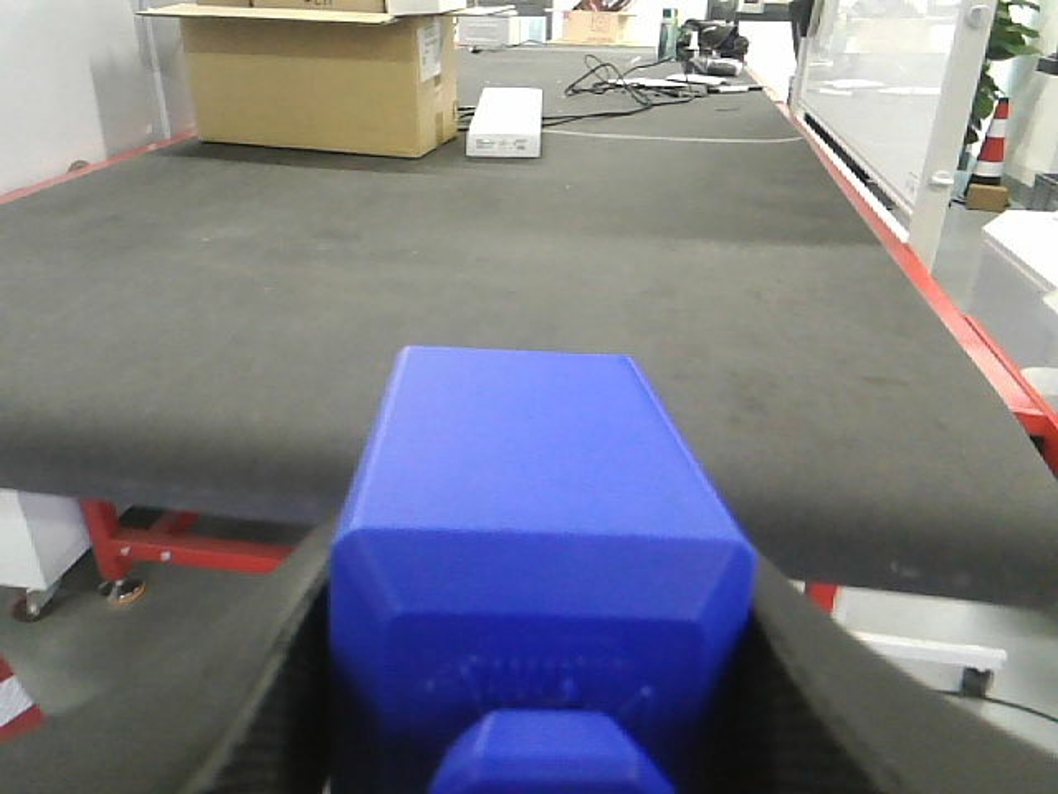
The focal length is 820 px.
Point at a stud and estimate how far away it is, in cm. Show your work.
Location: (554, 753)
Edge pixels: (447, 751), (643, 751)
Size in the image = 643 − 447 = 196 px
True size ≈ 1.9 cm
Distance = focal length × true size / size in the image = 820 × 1.9 / 196 = 7.9 cm
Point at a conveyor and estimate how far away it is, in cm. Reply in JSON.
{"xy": [498, 298], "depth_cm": 90.1}
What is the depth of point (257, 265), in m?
0.977
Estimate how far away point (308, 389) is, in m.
0.708
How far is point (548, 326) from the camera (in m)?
0.831
